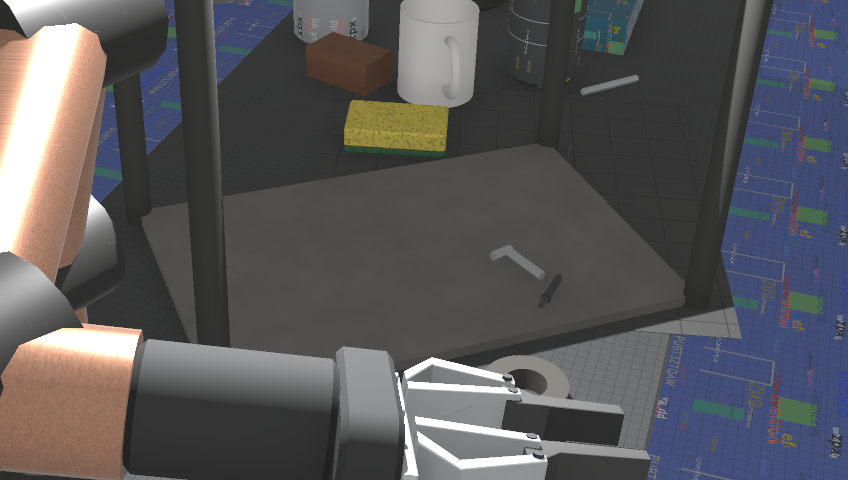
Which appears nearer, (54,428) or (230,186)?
(54,428)

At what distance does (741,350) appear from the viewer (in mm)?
2220

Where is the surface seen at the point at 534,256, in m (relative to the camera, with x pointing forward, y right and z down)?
(1.058, 0.093, 0.014)

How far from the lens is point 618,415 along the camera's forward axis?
1.754ft

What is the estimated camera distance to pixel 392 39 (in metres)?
1.429

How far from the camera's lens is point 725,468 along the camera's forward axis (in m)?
1.968

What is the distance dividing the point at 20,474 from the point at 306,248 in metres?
0.336

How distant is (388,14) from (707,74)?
0.378 m

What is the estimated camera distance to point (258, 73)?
1342mm

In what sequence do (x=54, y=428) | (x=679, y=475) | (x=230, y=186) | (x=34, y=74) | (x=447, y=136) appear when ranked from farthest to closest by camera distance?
(x=679, y=475), (x=447, y=136), (x=230, y=186), (x=34, y=74), (x=54, y=428)

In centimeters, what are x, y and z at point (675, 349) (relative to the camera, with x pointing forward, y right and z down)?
(221.4, 44.3, 19.3)

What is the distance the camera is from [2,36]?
0.590m

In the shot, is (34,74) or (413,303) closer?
(34,74)

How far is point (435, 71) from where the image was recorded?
1269mm

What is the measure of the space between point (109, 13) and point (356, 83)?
694mm

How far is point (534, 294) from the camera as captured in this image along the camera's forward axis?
1.012 m

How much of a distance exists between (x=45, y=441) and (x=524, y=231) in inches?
26.36
